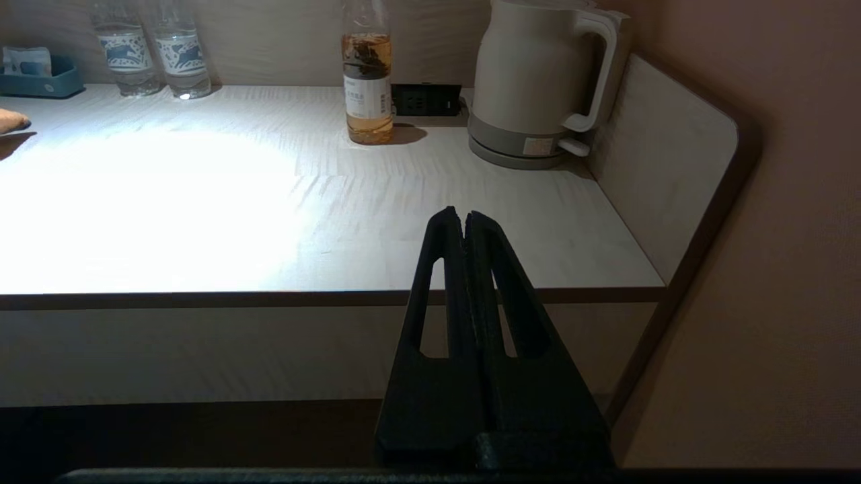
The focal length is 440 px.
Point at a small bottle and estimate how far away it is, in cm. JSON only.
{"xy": [186, 74], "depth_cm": 69.0}
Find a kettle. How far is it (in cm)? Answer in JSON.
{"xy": [533, 68], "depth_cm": 48.4}
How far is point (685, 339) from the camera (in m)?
0.425
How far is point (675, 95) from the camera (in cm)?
38.1
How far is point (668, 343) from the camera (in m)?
0.452
